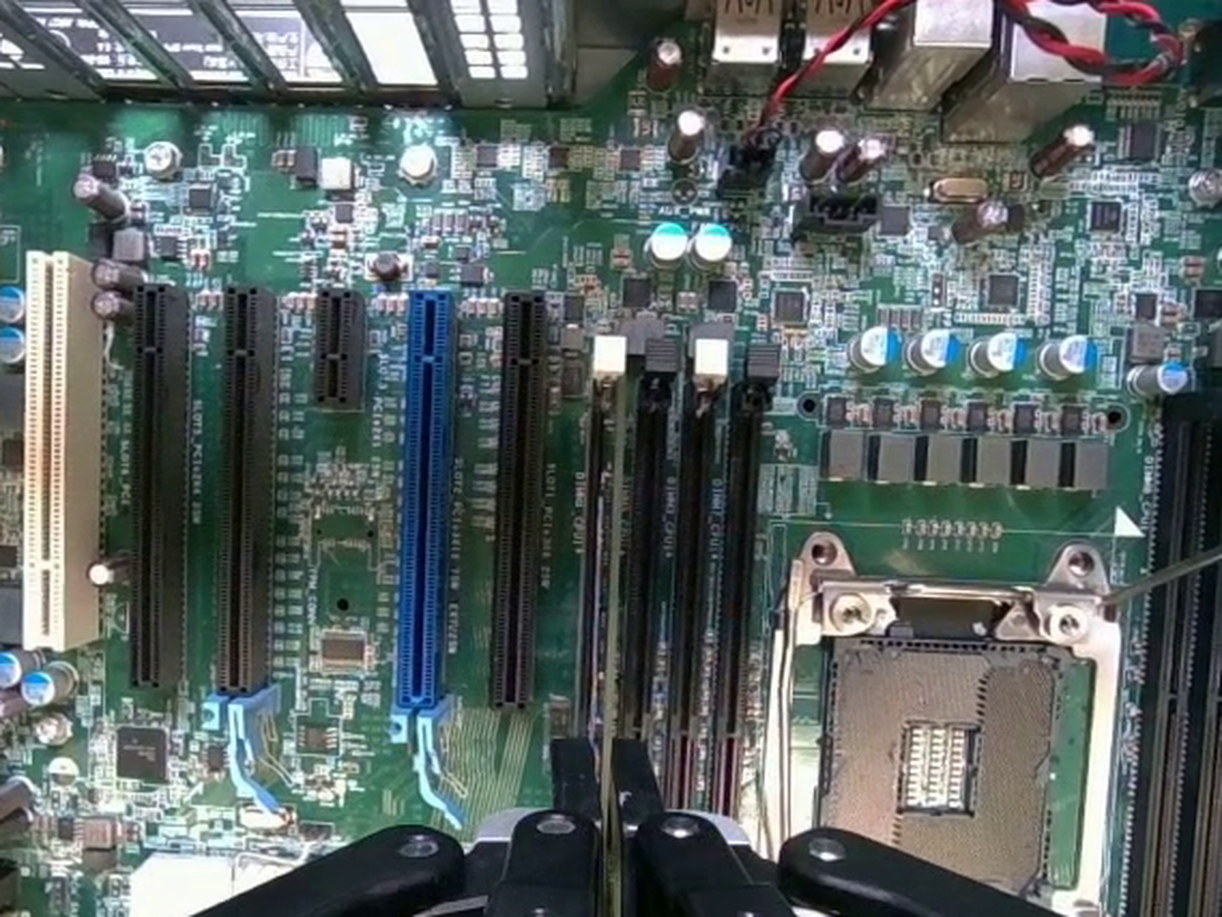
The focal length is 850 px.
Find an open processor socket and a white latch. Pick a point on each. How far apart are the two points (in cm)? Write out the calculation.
Open processor socket: pixel (943, 752), depth ≈ 18.7 cm
White latch: pixel (611, 357), depth ≈ 17.0 cm
Offset across the image ≈ 11.3 cm
Depth offset = 18.7 − 17.0 = 1.7 cm
Total distance = √(offset across the image² + depth offset²) = √(11.3² + 1.7²) = 11.4 cm
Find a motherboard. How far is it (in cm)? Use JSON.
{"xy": [344, 583], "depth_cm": 19.3}
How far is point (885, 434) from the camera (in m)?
0.18
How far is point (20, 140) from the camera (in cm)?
19.1
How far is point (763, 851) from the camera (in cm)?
18.9
